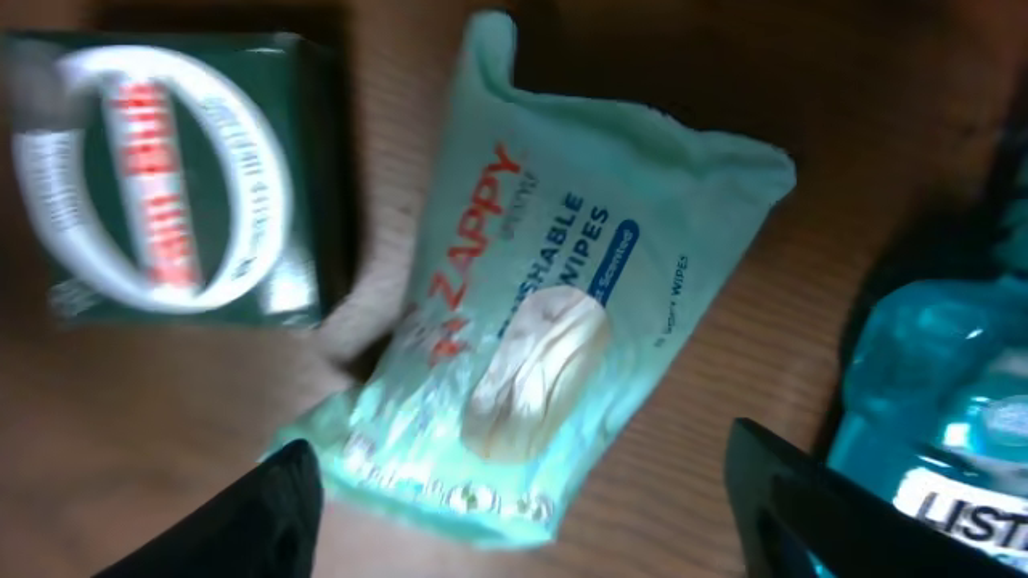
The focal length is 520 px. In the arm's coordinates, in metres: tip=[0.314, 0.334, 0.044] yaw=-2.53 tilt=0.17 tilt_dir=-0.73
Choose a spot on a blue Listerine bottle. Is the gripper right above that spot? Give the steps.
Blue Listerine bottle: pixel (948, 418)
Going straight down, the gripper lands at: (511, 429)
Gap right in the image ≈ 0.094 m
Gap up in the image ≈ 0.002 m
Image right, in the arm's axes = (cos(yaw), sin(yaw)) = (cos(-2.53), sin(-2.53)) = (-0.819, -0.574)
Image up, in the arm's axes = (-sin(yaw), cos(yaw)) = (0.574, -0.819)
Move = gap right × image right + gap up × image up = 0.094 × (-0.819, -0.574) + 0.002 × (0.574, -0.819) = (-0.076, -0.056) m
Target = tip + move = (0.314, 0.334) + (-0.076, -0.056) = (0.238, 0.278) m
Length of the move = √((-0.076)² + (-0.056)²) = 0.094 m
Lined up (within 0.02 m)? 0.094 ≥ 0.02, so no
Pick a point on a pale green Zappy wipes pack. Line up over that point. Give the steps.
Pale green Zappy wipes pack: pixel (546, 305)
Going straight down, the gripper lands at: (511, 429)
Gap right in the image ≈ 0.007 m
Gap up in the image ≈ 0.027 m
Image right, in the arm's axes = (cos(yaw), sin(yaw)) = (cos(-2.53), sin(-2.53)) = (-0.819, -0.574)
Image up, in the arm's axes = (-sin(yaw), cos(yaw)) = (0.574, -0.819)
Move = gap right × image right + gap up × image up = 0.007 × (-0.819, -0.574) + 0.027 × (0.574, -0.819) = (0.010, -0.026) m
Target = tip + move = (0.314, 0.334) + (0.010, -0.026) = (0.324, 0.308) m
Length of the move = √(0.010² + (-0.026)²) = 0.028 m
Lined up before the move (within 0.02 m)? 0.028 ≥ 0.02, so no
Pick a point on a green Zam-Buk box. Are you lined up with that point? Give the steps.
Green Zam-Buk box: pixel (161, 177)
Going straight down, the gripper lands at: (511, 429)
Gap right in the image ≈ -0.072 m
Gap up in the image ≈ 0.052 m
Image right, in the arm's axes = (cos(yaw), sin(yaw)) = (cos(-2.53), sin(-2.53)) = (-0.819, -0.574)
Image up, in the arm's axes = (-sin(yaw), cos(yaw)) = (0.574, -0.819)
Move = gap right × image right + gap up × image up = -0.072 × (-0.819, -0.574) + 0.052 × (0.574, -0.819) = (0.089, -0.001) m
Target = tip + move = (0.314, 0.334) + (0.089, -0.001) = (0.403, 0.333) m
Length of the move = √(0.089² + (-0.001)²) = 0.089 m
Lined up (within 0.02 m)? 0.089 ≥ 0.02, so no
